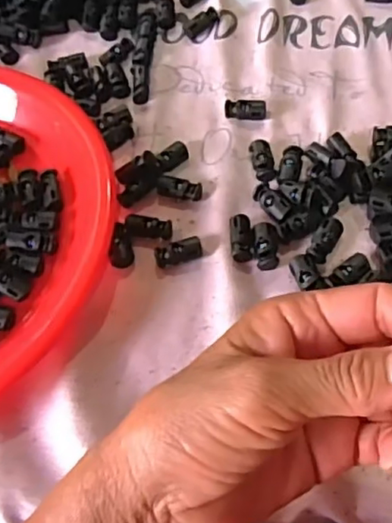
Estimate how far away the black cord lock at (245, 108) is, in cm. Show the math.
Edge pixels: (224, 109), (266, 110)
True size ≈ 2.9 cm
Apparent size = √((266 - 224)² + (110 - 109)²) = 42 px
Focal length ≈ 590 px
Depth = focal length · true size / apparent size = 590 · 2.9 / 42 = 40.7 cm
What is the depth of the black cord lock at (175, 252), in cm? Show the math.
Edge pixels: (155, 259), (202, 245)
True size ≈ 2.8 cm
Apparent size = √((202 - 155)² + (259 - 245)²) = 49 px
Depth = focal length · true size / apparent size = 590 · 2.8 / 49 = 33.7 cm
